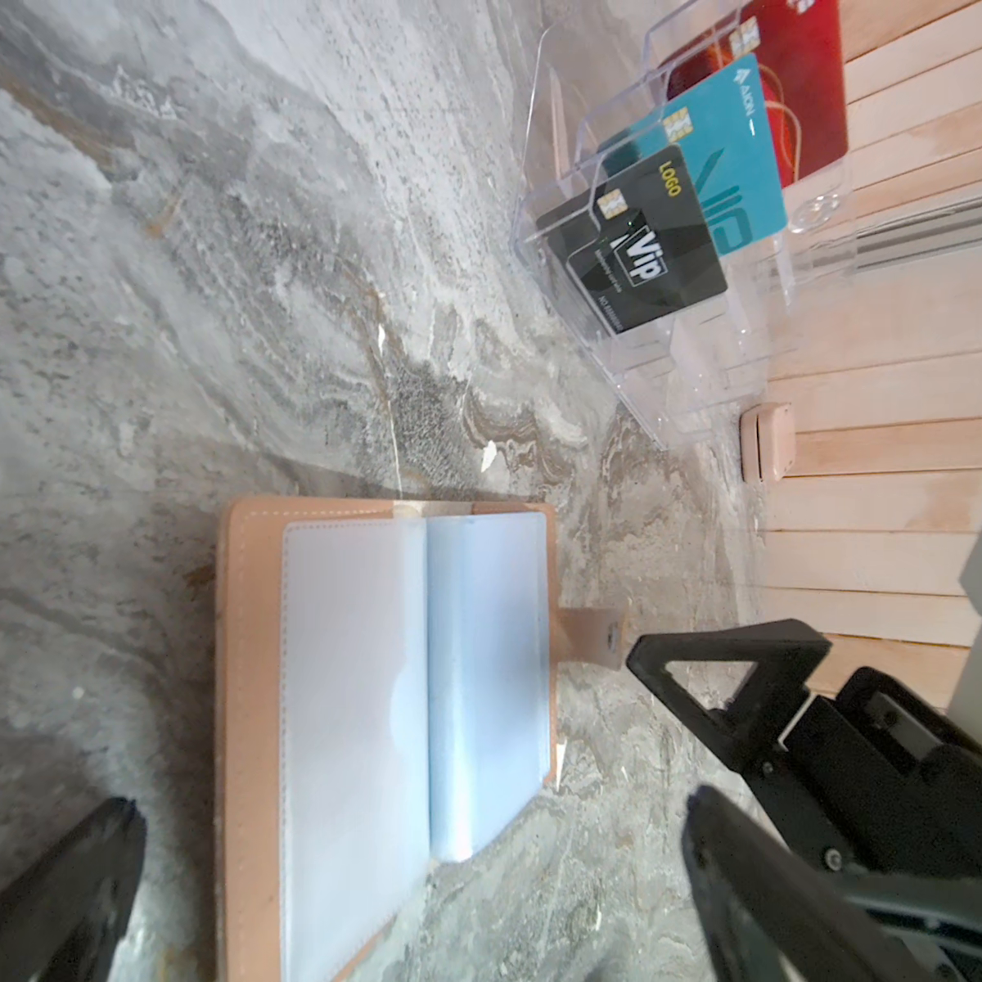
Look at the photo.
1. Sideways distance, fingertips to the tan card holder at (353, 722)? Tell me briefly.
Roughly 0.5 in to the left for the tan card holder at (353, 722).
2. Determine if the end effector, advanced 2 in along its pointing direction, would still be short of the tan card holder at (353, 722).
Nope.
